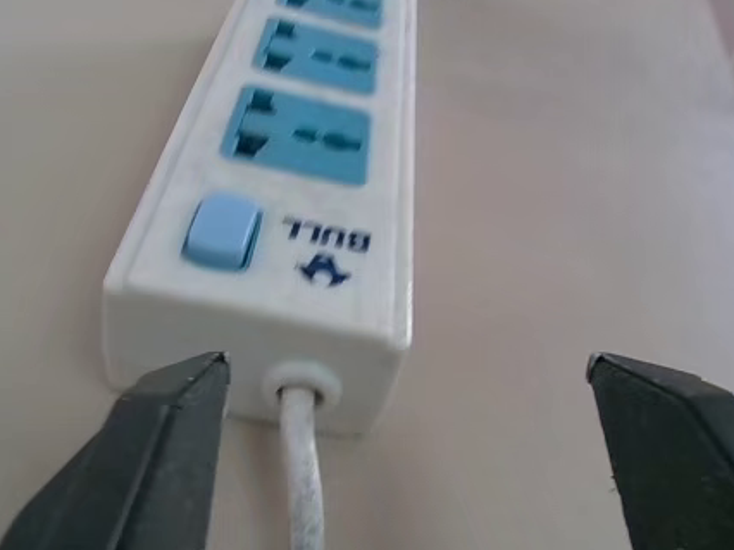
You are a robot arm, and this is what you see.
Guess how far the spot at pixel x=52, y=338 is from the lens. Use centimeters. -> Approximately 15 cm.
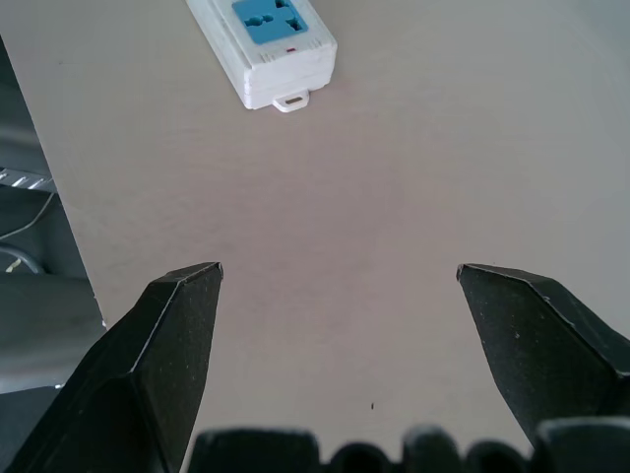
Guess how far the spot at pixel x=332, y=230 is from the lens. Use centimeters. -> Approximately 23 cm.
